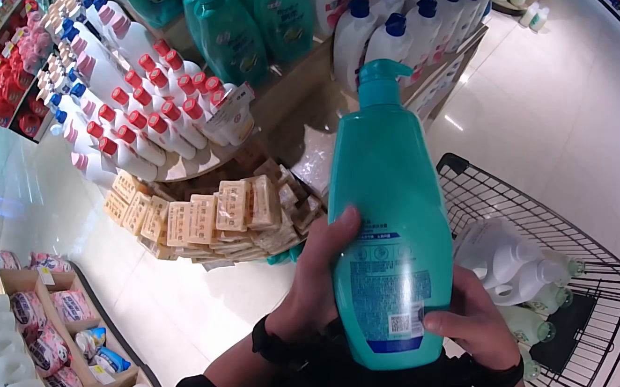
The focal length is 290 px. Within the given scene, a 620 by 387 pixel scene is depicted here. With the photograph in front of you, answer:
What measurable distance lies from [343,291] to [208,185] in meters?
0.604

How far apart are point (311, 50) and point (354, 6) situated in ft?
0.428

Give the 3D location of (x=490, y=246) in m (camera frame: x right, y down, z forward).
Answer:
(0.453, 0.128, 0.614)

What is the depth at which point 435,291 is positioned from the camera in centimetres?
20.3

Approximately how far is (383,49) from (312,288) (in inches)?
18.24

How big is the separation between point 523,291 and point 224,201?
72.5cm

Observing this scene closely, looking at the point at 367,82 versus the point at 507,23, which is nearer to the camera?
the point at 367,82

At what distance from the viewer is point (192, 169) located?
518mm

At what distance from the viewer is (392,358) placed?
8.16 inches

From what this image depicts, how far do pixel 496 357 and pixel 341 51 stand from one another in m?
0.591

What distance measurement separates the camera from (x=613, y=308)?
415 millimetres

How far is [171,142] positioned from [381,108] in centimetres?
36.9

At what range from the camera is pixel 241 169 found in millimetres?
728

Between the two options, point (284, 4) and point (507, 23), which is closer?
point (284, 4)

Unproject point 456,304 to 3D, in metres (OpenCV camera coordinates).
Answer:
(0.135, 0.103, 0.229)

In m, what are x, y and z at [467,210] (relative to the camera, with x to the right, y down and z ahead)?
(0.508, 0.047, 0.834)

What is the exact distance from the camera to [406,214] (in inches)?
7.93

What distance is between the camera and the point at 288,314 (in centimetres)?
24.0

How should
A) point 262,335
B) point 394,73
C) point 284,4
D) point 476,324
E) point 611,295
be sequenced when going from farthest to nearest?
point 611,295
point 284,4
point 262,335
point 394,73
point 476,324

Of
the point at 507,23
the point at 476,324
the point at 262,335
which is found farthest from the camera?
the point at 507,23

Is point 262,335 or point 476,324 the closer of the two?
point 476,324

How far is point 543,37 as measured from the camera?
1.668 m

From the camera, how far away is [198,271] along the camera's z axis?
143.0 cm
